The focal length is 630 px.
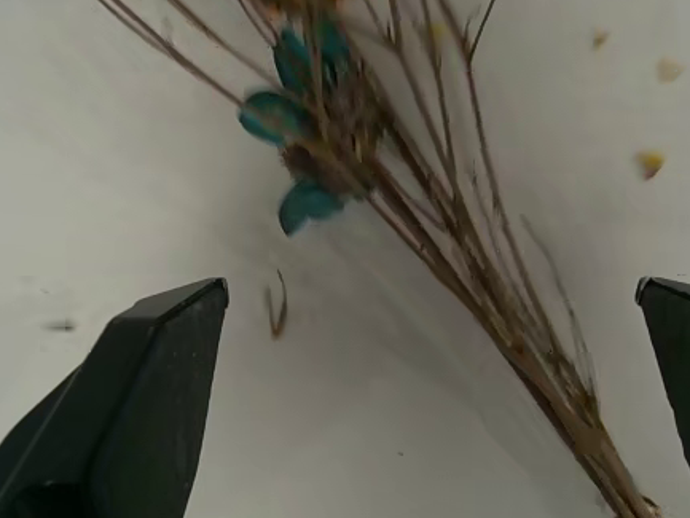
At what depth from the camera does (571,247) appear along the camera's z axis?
0.167m

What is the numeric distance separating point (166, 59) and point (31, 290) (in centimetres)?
7.9

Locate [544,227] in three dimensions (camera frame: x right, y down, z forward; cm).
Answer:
(5.4, -0.9, 17.0)

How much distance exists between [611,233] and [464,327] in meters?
0.047

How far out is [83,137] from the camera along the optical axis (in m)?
0.190

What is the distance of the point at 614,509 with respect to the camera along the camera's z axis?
0.150m

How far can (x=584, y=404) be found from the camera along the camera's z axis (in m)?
0.157

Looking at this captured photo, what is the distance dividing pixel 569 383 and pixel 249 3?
0.462ft

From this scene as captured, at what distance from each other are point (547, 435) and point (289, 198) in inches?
3.67

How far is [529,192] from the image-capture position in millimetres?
172

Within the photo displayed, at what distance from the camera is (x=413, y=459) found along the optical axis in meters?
0.159

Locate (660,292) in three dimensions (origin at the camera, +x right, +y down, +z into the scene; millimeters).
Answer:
(50, 5, 97)

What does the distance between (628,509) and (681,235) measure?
0.072 metres

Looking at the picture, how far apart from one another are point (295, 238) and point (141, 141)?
0.055 meters

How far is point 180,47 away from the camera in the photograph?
191 millimetres

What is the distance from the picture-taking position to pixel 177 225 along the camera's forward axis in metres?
0.183

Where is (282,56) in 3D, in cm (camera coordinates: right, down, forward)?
(-1.7, -5.6, 17.4)

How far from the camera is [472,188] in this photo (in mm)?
175
